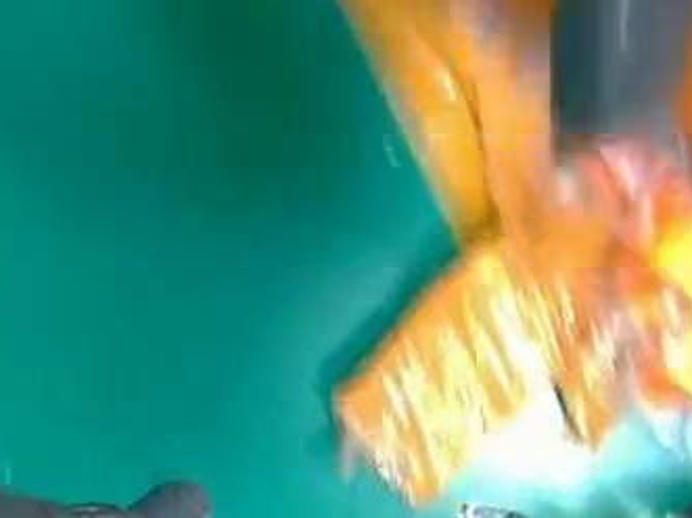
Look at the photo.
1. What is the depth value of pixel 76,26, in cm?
26.4 centimeters
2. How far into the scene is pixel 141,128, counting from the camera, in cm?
29.0 centimeters
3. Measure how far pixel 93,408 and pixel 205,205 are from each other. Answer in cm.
8.3 centimeters
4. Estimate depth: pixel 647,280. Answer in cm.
44.9 centimeters
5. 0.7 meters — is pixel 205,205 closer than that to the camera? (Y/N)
Y
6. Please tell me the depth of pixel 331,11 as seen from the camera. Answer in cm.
32.2 centimeters
